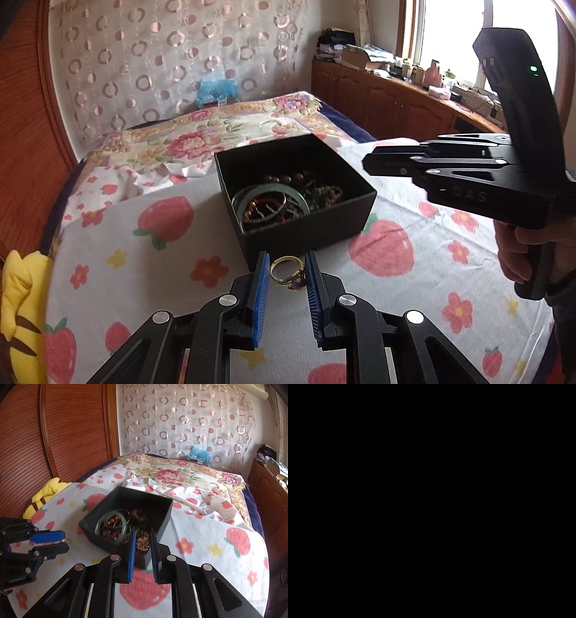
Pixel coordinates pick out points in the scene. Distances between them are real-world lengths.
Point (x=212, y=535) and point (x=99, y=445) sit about 124.9 centimetres from each other.
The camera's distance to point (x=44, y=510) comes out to 29.0 centimetres.
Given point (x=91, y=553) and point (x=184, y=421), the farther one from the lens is point (x=184, y=421).
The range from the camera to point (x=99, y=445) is 107.1 centimetres.
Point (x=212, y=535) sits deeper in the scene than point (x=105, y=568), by 14.7 centimetres.
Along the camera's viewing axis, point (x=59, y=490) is 53.9 centimetres out.
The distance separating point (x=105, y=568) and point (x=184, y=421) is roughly 202.8 centimetres.
